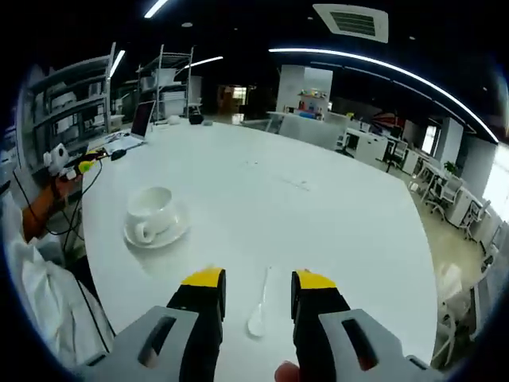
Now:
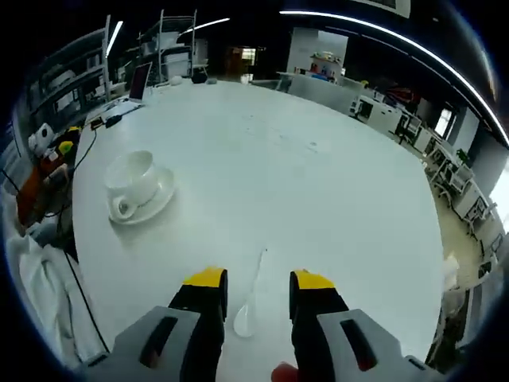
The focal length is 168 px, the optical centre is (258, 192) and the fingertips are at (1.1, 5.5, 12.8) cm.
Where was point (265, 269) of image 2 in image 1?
[271, 282]
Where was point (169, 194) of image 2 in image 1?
[185, 225]
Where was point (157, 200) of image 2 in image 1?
[174, 229]
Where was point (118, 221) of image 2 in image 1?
[139, 245]
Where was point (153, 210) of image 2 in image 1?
[171, 237]
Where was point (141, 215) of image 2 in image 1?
[159, 241]
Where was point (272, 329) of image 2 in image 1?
[275, 331]
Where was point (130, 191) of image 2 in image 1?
[151, 219]
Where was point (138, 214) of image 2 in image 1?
[157, 240]
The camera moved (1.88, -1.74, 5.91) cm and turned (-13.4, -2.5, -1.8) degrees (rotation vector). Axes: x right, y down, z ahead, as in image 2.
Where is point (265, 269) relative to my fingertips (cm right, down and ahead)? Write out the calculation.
Match in image 1: (271, 282)
Lens distortion: too large to triangulate
Depth ≈ 20.3 cm
Right of the camera ≈ 1.0 cm
Down from the camera ≈ 10.1 cm
Offset = (right, down, depth) − fingertips = (1.0, 10.1, 20.3) − (1.1, 5.5, 12.8) = (-0.1, 4.6, 7.5) cm
Between the fingers? no
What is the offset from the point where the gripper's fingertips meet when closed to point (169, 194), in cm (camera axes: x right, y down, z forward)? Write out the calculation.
Match in image 1: (185, 225)
Lens distortion: too large to triangulate
Depth ≈ 25.4 cm
Right of the camera ≈ -14.8 cm
Down from the camera ≈ 0.4 cm
Offset = (right, down, depth) − fingertips = (-14.8, 0.4, 25.4) − (1.1, 5.5, 12.8) = (-15.9, -5.1, 12.6) cm
Between the fingers? no
